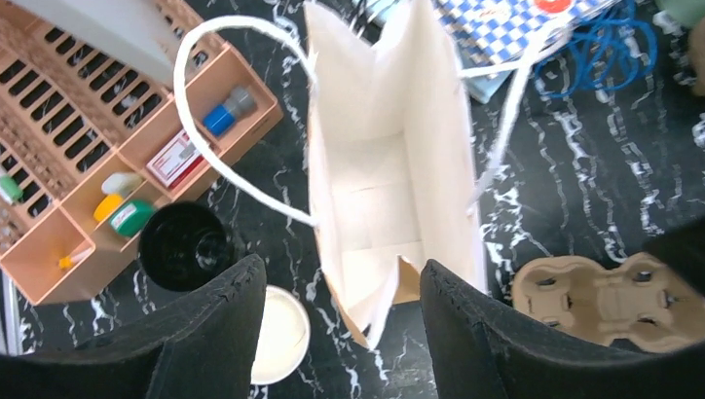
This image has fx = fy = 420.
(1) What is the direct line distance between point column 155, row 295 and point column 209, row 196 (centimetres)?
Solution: 13.5 cm
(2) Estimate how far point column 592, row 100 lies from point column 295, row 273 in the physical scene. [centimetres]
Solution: 42.0 cm
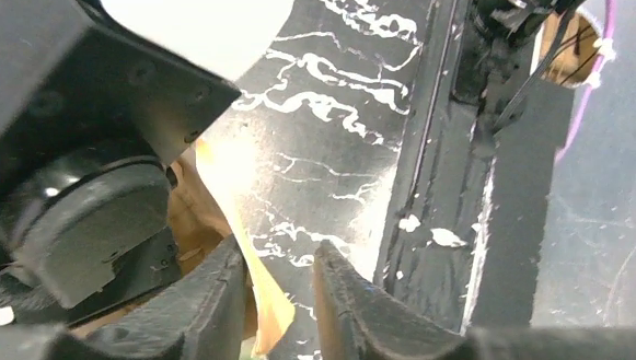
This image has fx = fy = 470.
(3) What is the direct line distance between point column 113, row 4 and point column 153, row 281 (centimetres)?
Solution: 19.9 cm
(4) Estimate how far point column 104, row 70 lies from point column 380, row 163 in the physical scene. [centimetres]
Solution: 36.8 cm
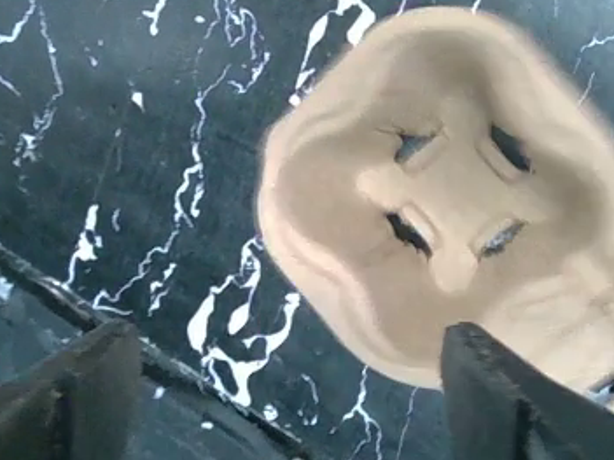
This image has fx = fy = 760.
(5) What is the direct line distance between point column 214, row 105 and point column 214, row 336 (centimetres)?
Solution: 9.7 cm
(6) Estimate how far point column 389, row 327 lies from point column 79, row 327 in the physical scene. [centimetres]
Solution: 16.9 cm
